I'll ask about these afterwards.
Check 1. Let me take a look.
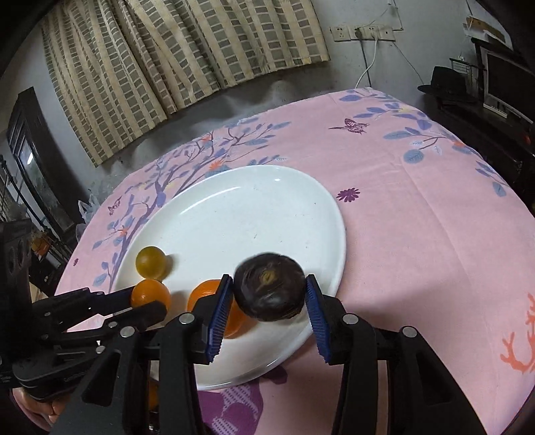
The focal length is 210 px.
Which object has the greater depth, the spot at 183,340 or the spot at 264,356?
The spot at 264,356.
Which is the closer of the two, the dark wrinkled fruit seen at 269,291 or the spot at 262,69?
The dark wrinkled fruit seen at 269,291.
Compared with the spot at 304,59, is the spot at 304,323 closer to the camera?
Yes.
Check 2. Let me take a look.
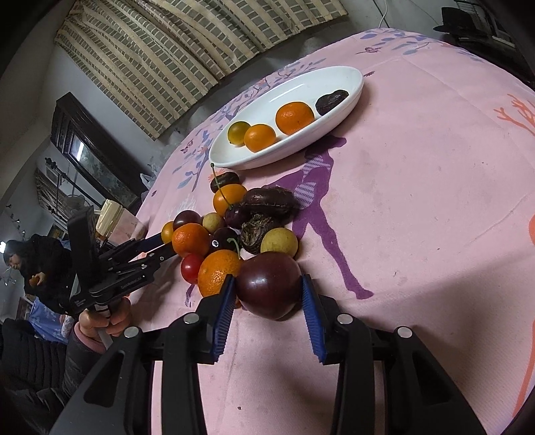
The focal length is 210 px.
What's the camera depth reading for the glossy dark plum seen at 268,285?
10.7 centimeters.
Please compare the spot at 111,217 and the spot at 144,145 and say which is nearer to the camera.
The spot at 111,217.
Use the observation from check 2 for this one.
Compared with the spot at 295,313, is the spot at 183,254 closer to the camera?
No.
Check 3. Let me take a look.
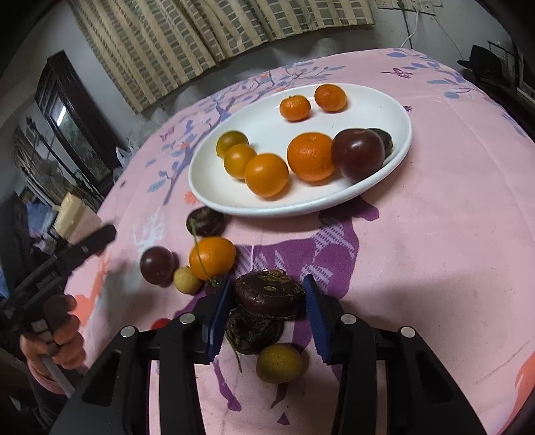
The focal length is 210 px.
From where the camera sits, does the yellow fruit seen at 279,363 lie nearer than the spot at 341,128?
Yes.
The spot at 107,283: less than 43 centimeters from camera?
Yes.
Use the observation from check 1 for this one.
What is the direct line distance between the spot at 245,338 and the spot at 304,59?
91.2 centimeters.
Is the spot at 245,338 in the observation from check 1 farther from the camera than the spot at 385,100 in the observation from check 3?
No.
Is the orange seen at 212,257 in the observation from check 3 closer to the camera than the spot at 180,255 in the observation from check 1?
Yes.
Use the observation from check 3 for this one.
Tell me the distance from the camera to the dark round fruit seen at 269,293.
10.7 centimeters.
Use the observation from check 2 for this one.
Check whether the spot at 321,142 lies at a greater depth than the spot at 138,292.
No.
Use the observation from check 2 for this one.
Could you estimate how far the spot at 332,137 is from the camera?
19.6 centimeters.
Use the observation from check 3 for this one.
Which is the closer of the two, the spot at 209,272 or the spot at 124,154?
The spot at 209,272.
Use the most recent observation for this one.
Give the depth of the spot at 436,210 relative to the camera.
11.9 centimeters.
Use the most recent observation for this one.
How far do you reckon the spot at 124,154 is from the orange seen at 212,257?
146.4 centimeters.
